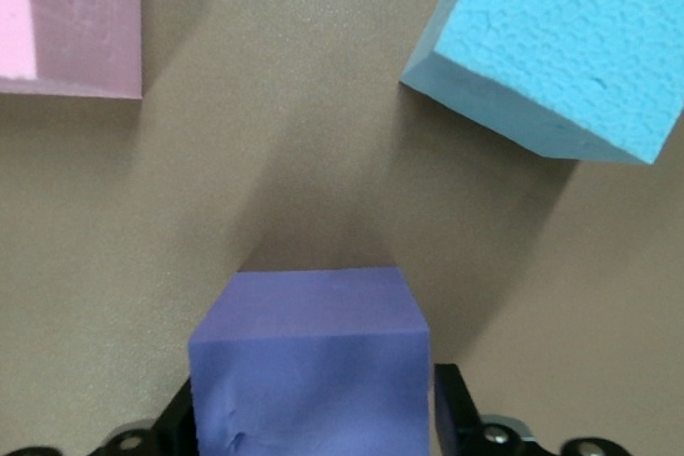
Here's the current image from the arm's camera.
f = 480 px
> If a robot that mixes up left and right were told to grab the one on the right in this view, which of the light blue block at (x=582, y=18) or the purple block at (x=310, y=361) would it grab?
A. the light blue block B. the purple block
B
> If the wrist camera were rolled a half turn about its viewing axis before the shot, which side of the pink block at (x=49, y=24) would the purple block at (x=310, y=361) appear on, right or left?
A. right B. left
B
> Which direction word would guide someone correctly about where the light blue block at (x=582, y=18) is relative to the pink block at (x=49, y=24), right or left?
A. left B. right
B
